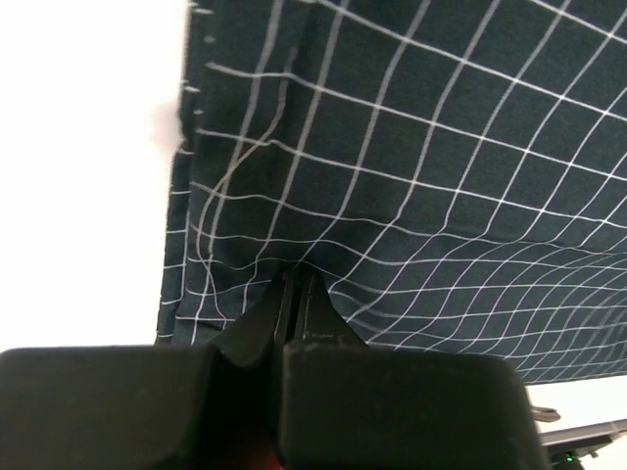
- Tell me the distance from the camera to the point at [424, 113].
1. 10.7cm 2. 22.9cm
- 1. 10.7cm
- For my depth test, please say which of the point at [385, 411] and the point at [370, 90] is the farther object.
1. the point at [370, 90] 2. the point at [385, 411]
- 1. the point at [370, 90]
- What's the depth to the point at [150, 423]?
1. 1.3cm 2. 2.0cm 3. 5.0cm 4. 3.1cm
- 4. 3.1cm
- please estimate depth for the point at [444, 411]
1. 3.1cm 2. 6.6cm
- 1. 3.1cm
